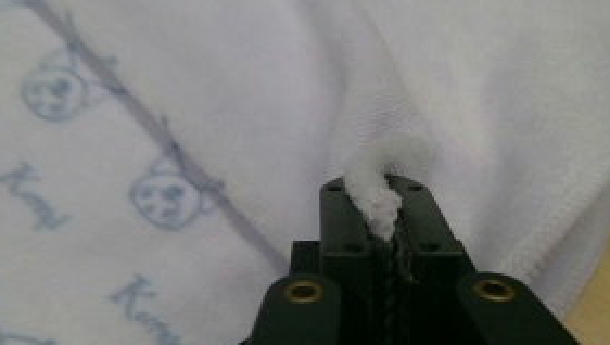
[request] how far point 170,196 from point 556,211
(in inches) Just the number.
[reply] 3.9
[request] the towel seen at 383,192 or point 85,85 nearer to camera
[reply] towel seen at 383,192
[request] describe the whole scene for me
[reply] A black two-jaw gripper comes in from the bottom of the frame and has a bit of pale, fuzzy fabric pinched between its jaws. White cloth fills most of the view, with blue cartoon faces and lettering printed on the left part. A small patch of tan surface shows at the lower right.
[request] What's the distance from my viewpoint to point 439,116? (in inches) Just the number.
[reply] 6.2
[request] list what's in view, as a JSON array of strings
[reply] ["white cloth with blue print", "black gripper jaws", "tan surface"]
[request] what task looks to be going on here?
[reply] Looks like the gripper is grasping a piece of cloth, maybe to fold or move it.
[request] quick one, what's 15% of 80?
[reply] 15% of 80 is 12.
[request] Let me check the distance from point 439,116 to the towel seen at 383,192. (in inches) Just the number.
[reply] 2.9
